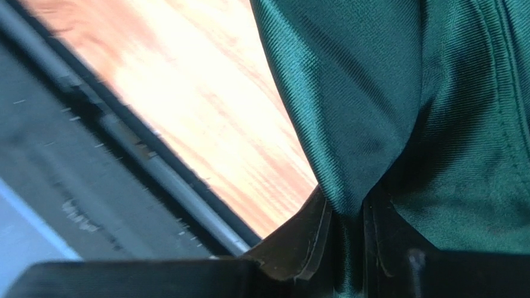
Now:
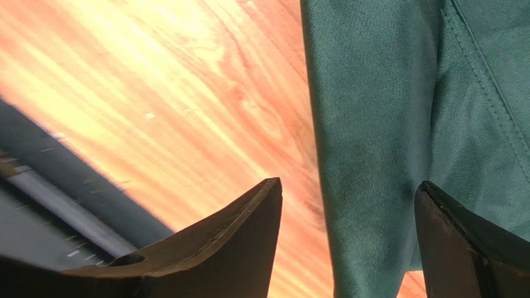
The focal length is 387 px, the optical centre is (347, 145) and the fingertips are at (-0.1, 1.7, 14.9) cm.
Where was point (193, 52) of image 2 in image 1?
[242, 53]
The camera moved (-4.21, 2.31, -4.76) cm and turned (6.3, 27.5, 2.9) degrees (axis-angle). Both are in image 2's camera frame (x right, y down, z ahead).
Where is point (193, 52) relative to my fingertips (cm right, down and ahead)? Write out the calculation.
Same point in image 1: (242, 53)
Lens distortion: small
Corrected for the turn = (242, 53) rotated by (-6.3, -27.5, -2.9) degrees = (-9, 89)
Disparity in x = -9 − 193 = -202 px
Pixels from centre = -9 − 347 = -356 px
Depth = (focal length × move right − pixels from centre × move ahead) / disparity = (387 × (-4.21) − (-356) × (-4.76)) / (-202) = (-1629.27 − 1694.56) / (-202) = -3323.83 / (-202) = 16.5 cm
Right of the camera = (x − centre x) × depth / focal length = (193 − 347) × 16.5 / 387 = -6.6 cm
Down from the camera = (y − centre y) × depth / focal length = (52 − 145) × 16.5 / 387 = -4.0 cm
From the fingertips = (right, down, depth) − fingertips = (-6.6, -4.0, 16.5) − (-0.1, 1.7, 14.9) = (-6.5, -5.7, 1.6) cm
Between the fingers? no
